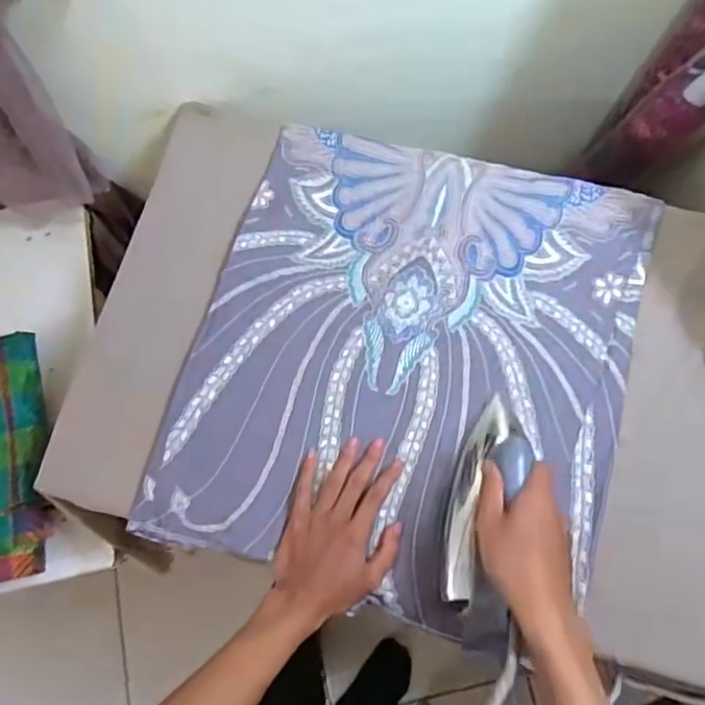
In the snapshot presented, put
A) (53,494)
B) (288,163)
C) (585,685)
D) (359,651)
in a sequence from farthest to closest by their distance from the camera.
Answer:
(359,651)
(288,163)
(53,494)
(585,685)

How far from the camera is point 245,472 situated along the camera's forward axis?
2.054 feet

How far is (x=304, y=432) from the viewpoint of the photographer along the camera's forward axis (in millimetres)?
642

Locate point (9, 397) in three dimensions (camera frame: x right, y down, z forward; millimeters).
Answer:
(-392, 51, 731)

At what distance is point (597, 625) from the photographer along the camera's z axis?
758mm

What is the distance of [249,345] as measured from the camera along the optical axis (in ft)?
2.202

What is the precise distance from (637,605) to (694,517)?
0.119m

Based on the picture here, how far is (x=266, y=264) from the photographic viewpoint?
69.3cm

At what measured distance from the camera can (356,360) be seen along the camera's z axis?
66.5cm

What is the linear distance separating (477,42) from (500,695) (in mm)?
716

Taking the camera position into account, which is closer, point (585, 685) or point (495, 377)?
point (585, 685)

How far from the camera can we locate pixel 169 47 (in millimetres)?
651

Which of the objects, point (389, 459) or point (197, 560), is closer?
point (389, 459)

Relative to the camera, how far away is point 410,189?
720 millimetres

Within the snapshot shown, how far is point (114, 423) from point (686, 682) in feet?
2.127

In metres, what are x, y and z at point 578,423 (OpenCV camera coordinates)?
(0.221, 0.070, 0.642)

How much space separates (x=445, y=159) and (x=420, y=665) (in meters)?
1.026

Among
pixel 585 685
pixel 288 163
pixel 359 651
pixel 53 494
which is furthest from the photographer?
pixel 359 651

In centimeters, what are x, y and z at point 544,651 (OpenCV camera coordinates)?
(12.7, 19.8, 43.8)

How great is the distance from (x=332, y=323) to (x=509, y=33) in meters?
0.446

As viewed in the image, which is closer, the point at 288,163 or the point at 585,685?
the point at 585,685

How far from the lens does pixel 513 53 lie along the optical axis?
82.5 cm

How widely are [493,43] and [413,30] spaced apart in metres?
0.110
